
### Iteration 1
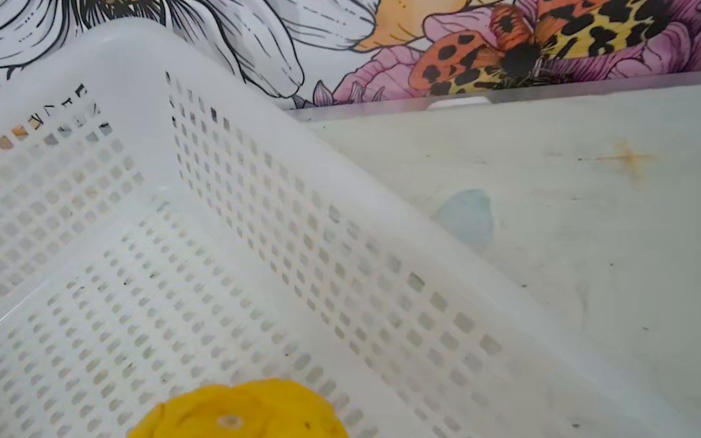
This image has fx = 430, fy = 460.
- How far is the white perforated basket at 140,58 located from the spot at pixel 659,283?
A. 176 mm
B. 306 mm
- B

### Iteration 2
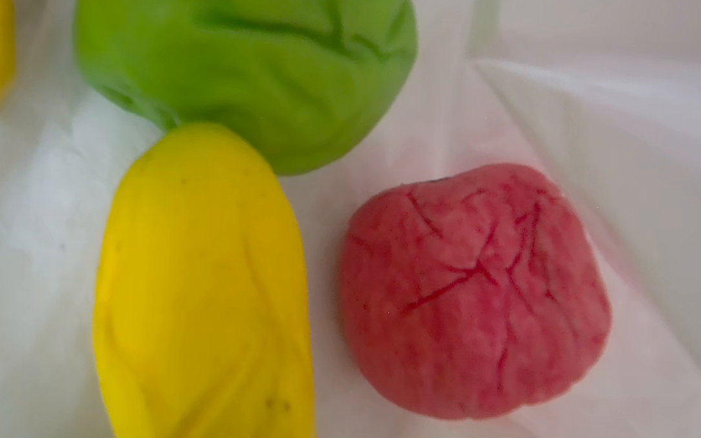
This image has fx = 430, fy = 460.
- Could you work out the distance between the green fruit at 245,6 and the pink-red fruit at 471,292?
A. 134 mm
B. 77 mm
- B
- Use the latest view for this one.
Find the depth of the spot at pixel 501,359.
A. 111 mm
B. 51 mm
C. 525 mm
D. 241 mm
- A
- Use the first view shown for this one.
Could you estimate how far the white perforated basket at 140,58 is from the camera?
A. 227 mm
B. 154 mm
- A
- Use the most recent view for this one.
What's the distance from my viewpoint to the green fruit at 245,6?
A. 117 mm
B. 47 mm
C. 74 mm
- C
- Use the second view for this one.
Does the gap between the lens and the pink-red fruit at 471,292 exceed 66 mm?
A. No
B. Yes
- B
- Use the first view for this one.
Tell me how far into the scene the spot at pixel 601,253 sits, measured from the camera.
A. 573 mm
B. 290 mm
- B
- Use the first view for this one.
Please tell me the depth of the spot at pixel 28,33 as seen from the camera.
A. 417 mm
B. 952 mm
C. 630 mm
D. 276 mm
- D
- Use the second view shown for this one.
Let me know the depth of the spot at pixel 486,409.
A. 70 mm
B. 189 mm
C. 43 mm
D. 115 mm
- D
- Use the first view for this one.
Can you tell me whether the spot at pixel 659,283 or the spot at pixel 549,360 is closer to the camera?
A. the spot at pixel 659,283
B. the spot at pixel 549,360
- B
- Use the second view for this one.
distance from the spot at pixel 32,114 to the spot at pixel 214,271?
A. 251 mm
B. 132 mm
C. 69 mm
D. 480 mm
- C
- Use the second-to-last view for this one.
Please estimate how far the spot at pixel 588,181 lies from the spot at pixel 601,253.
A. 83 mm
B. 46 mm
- B
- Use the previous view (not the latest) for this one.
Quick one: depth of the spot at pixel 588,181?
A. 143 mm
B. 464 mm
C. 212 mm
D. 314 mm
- D
